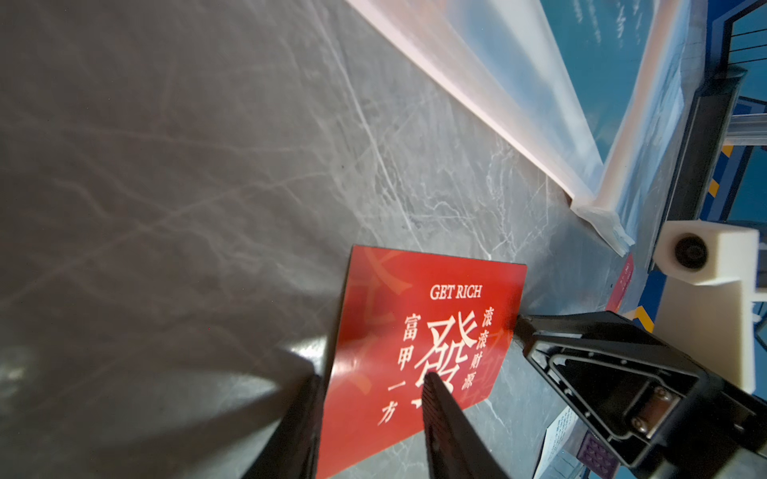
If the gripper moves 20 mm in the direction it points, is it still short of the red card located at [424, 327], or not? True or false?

true

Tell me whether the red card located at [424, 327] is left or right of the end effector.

Right, I think.

